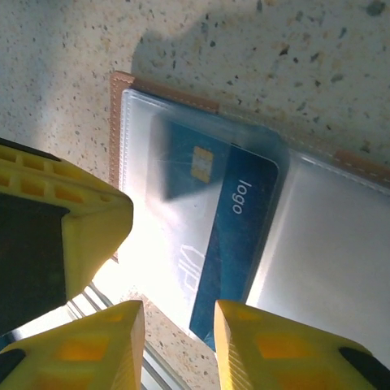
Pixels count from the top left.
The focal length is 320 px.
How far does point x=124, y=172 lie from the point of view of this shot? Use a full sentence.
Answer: The camera is separated from point x=124, y=172 by 15 centimeters.
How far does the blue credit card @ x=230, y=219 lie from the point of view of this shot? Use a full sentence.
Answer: The camera is separated from the blue credit card @ x=230, y=219 by 11 centimeters.
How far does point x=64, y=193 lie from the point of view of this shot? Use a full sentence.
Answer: The camera is separated from point x=64, y=193 by 11 centimeters.
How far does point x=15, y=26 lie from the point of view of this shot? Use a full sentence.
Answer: The camera is separated from point x=15, y=26 by 20 centimeters.
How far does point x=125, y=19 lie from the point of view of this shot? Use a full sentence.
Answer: The camera is separated from point x=125, y=19 by 13 centimeters.
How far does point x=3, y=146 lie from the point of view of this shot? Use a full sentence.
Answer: The camera is separated from point x=3, y=146 by 11 centimeters.
